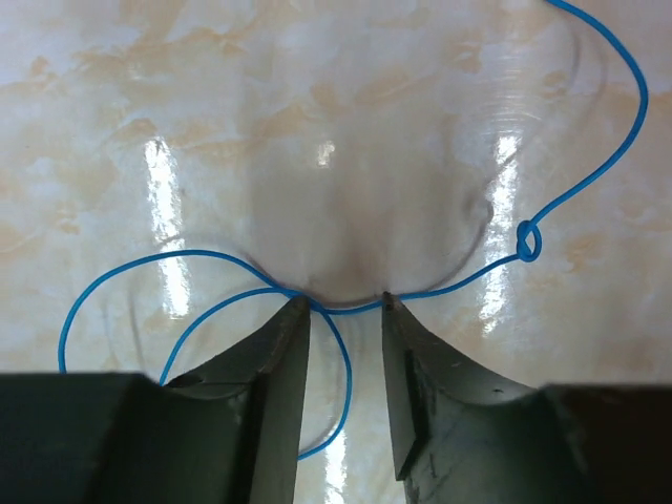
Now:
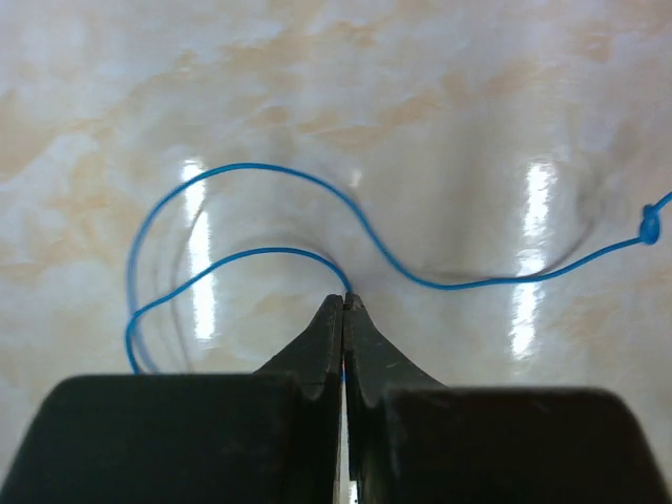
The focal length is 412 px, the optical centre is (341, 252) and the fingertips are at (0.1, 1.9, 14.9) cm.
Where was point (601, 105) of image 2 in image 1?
[474, 116]
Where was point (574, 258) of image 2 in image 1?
[465, 274]
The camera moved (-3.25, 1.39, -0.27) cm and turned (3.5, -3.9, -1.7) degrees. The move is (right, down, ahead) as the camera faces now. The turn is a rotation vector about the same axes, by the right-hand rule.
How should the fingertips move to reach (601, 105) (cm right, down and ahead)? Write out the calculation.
Match in image 1: (474, 116)
Lens distortion: small
With the camera's turn undone = (474, 116) rotated by (-3.5, 3.9, 1.7) degrees = (507, 145)
Parallax in x = 507 − 601 = -94 px
Pixels from centre = 507 − 341 = 166 px
Depth = (focal length × move right − pixels from centre × move ahead) / parallax = (412 × (-3.25) − 166 × (-0.27)) / (-94) = (-1339 − (-44.82)) / (-94) = -1294.18 / (-94) = 13.8 cm
Right of the camera = (x − centre x) × depth / focal length = (601 − 341) × 13.8 / 412 = 8.7 cm
Down from the camera = (y − centre y) × depth / focal length = (105 − 252) × 13.8 / 412 = -4.9 cm
From the fingertips = (right, down, depth) − fingertips = (8.7, -4.9, 13.8) − (0.1, 1.9, 14.9) = (8.6, -6.8, -1.1) cm
Would closing now pinch that exact spot? no
